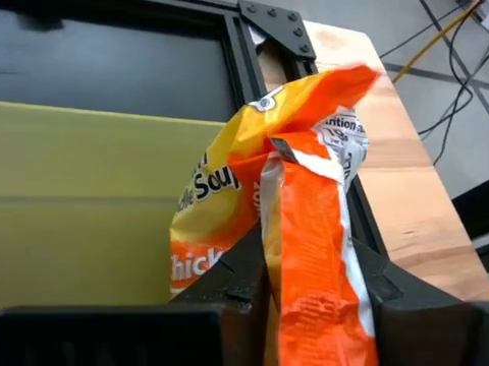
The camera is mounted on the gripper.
The planar move that aligns the end effector with the orange packet near (290, 173) is 0.005 metres left and 0.029 metres up.
